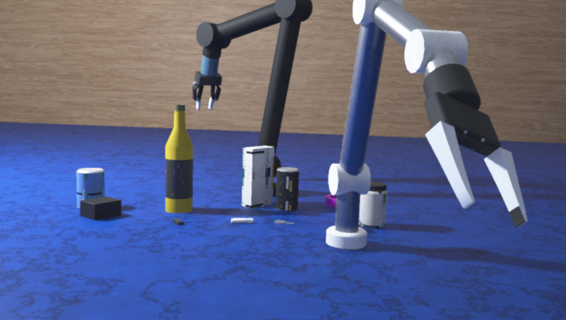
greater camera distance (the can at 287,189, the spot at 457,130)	the can at 287,189
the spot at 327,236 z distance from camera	1.186 m
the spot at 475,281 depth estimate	0.990 m
